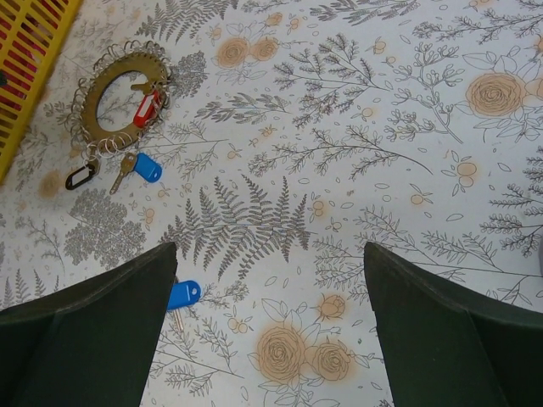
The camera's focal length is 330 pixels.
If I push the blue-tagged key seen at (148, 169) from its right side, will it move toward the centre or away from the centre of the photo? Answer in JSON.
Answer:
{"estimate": "away from the centre"}
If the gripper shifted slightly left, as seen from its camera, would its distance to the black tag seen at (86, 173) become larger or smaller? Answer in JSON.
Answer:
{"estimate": "smaller"}
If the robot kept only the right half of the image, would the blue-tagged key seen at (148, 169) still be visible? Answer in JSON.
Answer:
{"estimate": "no"}
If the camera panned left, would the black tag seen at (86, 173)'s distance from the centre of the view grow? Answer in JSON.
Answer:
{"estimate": "no"}
